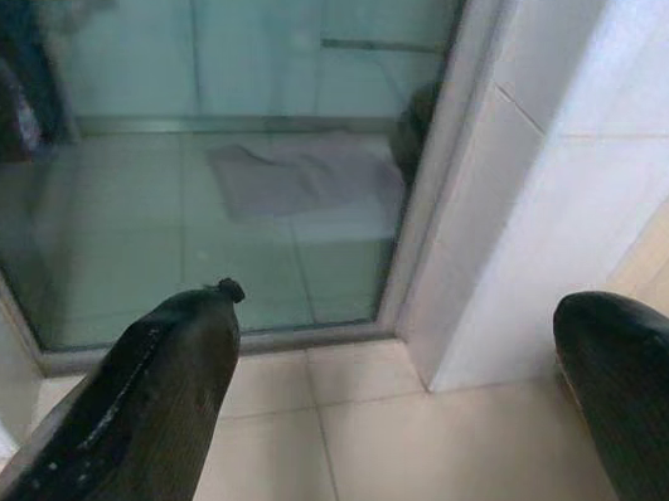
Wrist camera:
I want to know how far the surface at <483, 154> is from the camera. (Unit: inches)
27.4 inches
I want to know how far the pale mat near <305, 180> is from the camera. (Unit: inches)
33.2 inches
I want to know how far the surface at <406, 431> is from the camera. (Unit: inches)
33.8 inches
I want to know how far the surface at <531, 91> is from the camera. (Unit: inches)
23.1 inches
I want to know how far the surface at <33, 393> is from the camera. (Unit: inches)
31.4 inches
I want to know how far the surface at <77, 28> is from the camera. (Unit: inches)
24.5 inches
